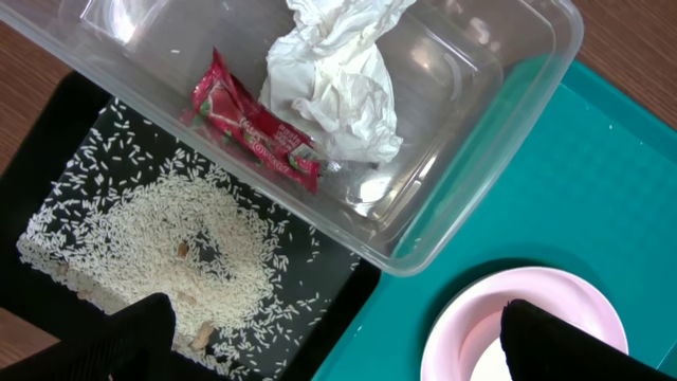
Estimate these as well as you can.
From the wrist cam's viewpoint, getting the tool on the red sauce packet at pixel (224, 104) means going up.
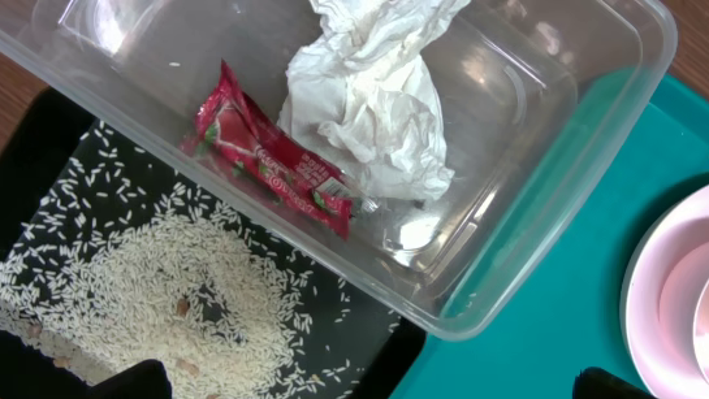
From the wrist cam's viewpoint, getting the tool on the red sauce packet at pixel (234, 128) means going up.
